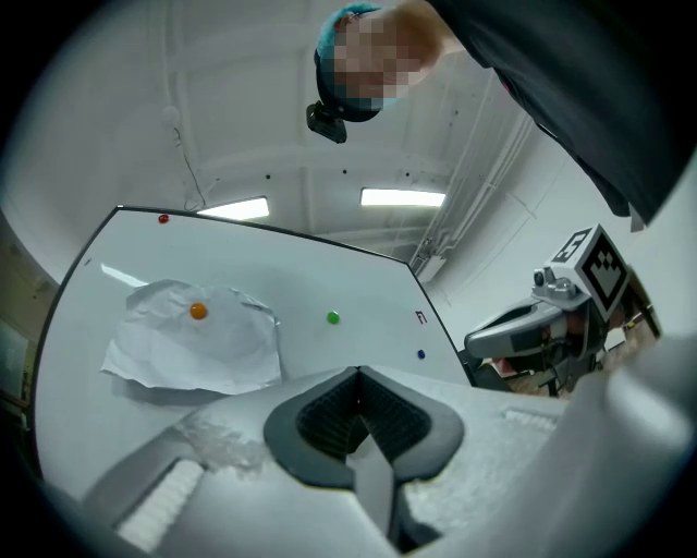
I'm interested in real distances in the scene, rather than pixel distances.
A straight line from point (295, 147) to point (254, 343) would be 2.47 metres long.
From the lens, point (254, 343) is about 0.26 metres away.
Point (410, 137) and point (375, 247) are 2.09 metres apart.
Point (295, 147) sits 1.76 metres from the camera.
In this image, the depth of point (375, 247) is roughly 3.36 metres.
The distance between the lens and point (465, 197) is 2.58 metres.
